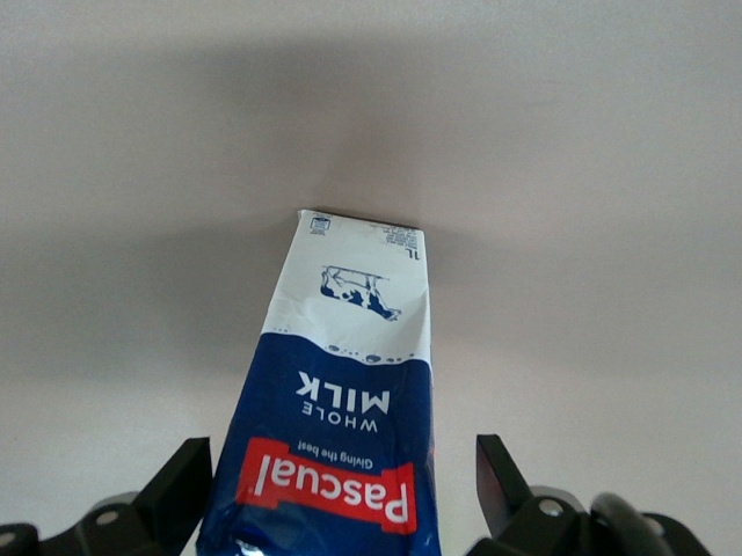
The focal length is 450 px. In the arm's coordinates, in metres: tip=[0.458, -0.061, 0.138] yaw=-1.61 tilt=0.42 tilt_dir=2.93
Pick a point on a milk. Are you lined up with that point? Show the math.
Milk: pixel (348, 383)
Going straight down, the gripper lands at: (371, 261)
Offset right in the image ≈ 0.001 m
Offset up in the image ≈ 0.022 m, ignoring height (the point only appears below the landing spot because of the viewpoint)
Image right, in the arm's axes = (cos(yaw), sin(yaw)) = (cos(-1.61), sin(-1.61)) = (-0.039, -0.999)
Image up, in the arm's axes = (-sin(yaw), cos(yaw)) = (0.999, -0.039)
Move = offset right × image right + offset up × image up = 0.001 × (-0.039, -0.999) + 0.022 × (0.999, -0.039) = (0.022, -0.002) m
Goal = tip + move = (0.458, -0.061) + (0.022, -0.002) = (0.480, -0.063) m
Distance to move = √(0.022² + (-0.002)²) = 0.022 m
Lined up (within 0.02 m)? 0.022 ≥ 0.02, so no
